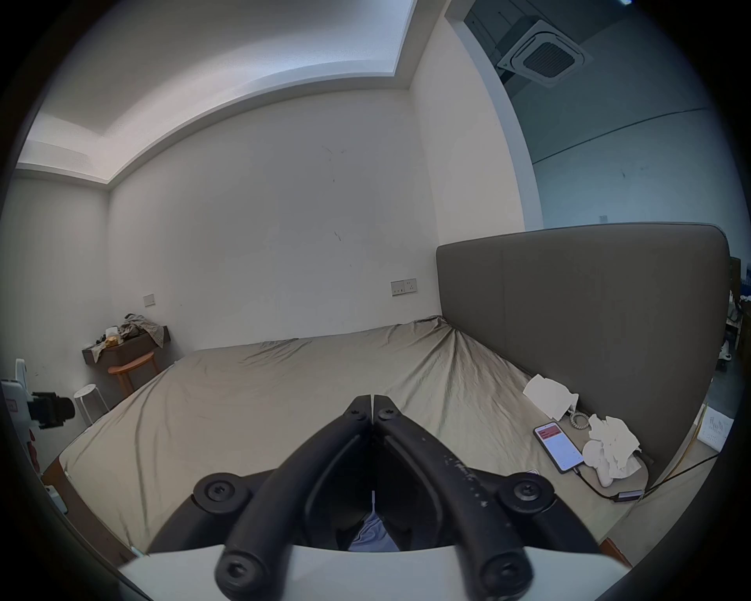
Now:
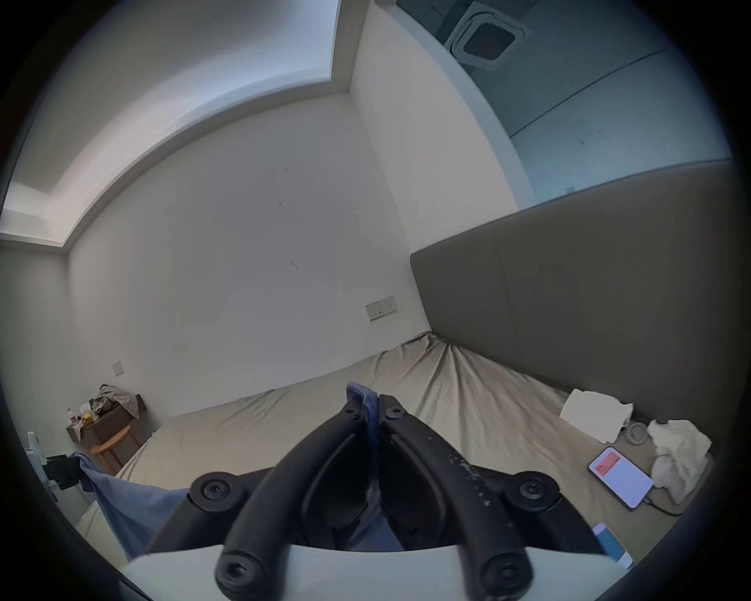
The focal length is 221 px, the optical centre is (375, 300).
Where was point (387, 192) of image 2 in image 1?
[427, 189]
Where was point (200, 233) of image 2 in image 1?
[256, 193]
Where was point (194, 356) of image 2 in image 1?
[230, 299]
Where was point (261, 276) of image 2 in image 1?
[306, 240]
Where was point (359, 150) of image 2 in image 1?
[409, 147]
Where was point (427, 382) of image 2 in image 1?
[428, 351]
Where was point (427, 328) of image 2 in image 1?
[439, 312]
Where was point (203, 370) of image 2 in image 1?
[237, 312]
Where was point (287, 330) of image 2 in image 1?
[320, 290]
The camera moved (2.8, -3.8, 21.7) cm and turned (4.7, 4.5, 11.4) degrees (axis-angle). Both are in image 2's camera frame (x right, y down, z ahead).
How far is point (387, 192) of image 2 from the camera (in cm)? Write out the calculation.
In image 1: (427, 189)
Lens distortion: too large to triangulate
Depth by eye ~ 126.6 cm
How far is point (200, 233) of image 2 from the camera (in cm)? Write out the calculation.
In image 1: (256, 193)
Lens distortion: too large to triangulate
Depth by eye ~ 105.1 cm
